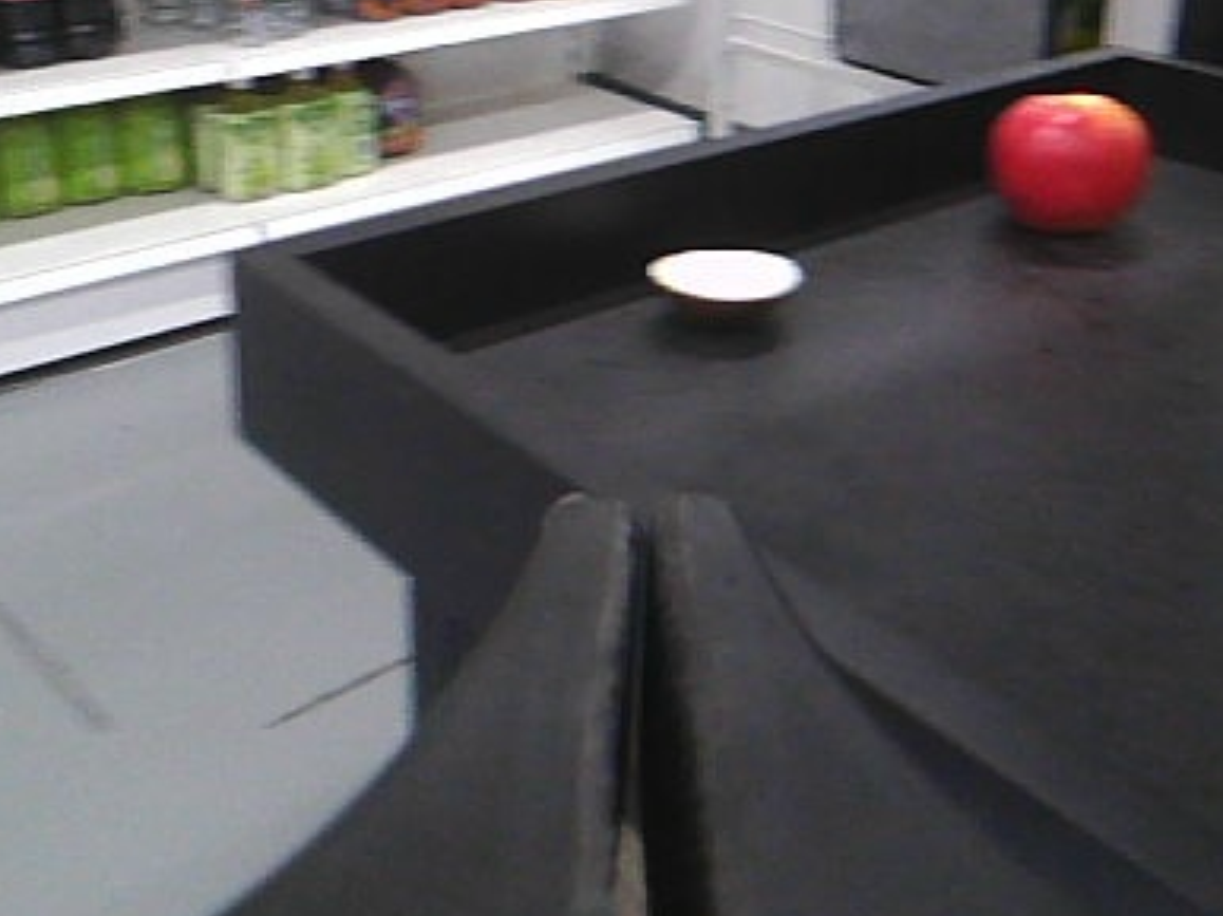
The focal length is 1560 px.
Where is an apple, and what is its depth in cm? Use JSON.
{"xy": [1075, 163], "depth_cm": 98.6}
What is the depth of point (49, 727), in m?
1.627
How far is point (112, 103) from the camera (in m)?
2.572
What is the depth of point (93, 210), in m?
2.578
